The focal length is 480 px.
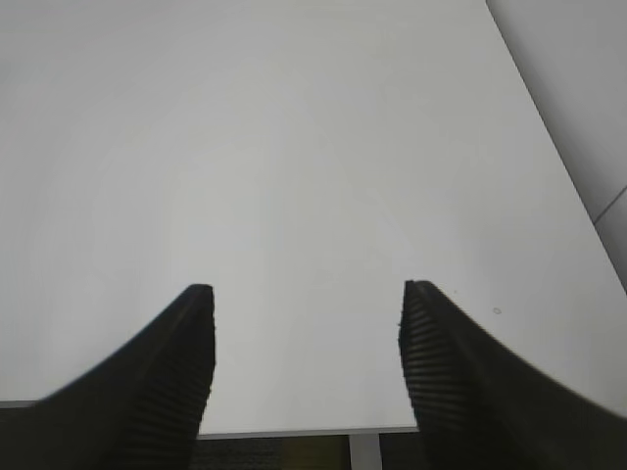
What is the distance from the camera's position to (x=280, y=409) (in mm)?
331

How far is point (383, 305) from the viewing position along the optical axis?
38.4cm

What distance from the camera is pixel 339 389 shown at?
0.342 metres

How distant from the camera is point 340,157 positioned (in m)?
0.475

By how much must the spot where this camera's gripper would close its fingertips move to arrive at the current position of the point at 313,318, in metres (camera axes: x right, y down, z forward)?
(-0.001, 0.053, 0.251)

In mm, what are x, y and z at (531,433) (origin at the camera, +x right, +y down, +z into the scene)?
(28, 28, 62)

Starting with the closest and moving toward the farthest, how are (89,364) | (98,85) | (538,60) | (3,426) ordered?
(3,426)
(89,364)
(98,85)
(538,60)

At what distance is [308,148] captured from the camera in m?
0.478

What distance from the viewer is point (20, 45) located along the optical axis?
1.736 feet

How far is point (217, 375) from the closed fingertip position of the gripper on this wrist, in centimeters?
24.5

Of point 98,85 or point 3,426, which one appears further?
point 98,85

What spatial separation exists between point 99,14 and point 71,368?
16.91 inches

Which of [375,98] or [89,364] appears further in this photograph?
[375,98]

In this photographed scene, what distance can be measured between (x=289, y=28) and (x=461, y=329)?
1.853 ft

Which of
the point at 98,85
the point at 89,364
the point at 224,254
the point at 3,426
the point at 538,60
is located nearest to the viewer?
the point at 3,426

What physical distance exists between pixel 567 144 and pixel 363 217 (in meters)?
0.263

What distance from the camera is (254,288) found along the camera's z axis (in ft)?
1.255

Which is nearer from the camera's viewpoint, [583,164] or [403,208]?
[403,208]

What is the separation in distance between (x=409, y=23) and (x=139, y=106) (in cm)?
35.6

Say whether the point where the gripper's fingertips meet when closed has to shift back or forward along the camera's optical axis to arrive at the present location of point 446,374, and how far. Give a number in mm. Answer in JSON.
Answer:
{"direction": "back", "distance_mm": 31}

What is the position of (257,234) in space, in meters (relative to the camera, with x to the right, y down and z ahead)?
(-0.051, 0.015, 0.413)

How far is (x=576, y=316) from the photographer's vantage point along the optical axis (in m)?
0.393

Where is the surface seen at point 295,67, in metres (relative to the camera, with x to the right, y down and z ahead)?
(-0.024, -0.172, 0.551)

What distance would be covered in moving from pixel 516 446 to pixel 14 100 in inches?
21.63

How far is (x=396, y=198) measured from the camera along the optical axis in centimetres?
45.0

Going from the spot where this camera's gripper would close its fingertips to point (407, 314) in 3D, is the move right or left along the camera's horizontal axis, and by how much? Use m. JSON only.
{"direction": "right", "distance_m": 0.023}

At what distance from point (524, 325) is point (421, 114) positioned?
0.811 feet
